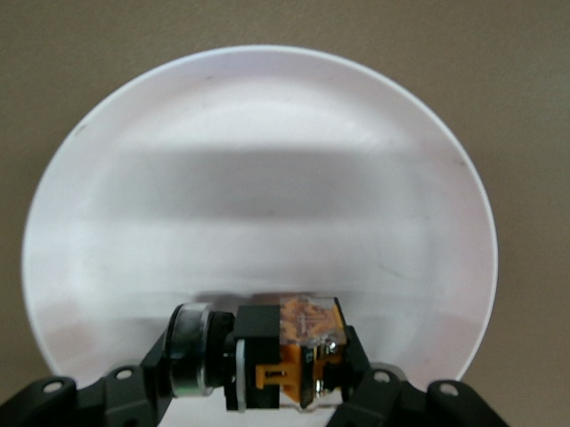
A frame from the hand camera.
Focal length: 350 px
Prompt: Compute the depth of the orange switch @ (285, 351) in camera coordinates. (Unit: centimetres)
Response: It's roughly 11.8 centimetres from the lens.

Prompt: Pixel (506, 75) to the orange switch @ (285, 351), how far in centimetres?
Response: roughly 13.8 centimetres

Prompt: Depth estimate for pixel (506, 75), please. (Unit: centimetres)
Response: Roughly 13.8 centimetres.

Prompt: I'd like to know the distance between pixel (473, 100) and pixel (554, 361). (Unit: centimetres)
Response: It's about 14.0 centimetres.

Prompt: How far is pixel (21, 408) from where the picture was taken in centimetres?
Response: It's roughly 9.6 centimetres from the lens.

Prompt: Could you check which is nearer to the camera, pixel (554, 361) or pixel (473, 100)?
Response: That would be pixel (473, 100).

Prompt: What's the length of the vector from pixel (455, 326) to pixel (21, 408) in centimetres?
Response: Somewhere around 15.9 centimetres.

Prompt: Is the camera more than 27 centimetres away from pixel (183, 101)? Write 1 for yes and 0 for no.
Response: 0

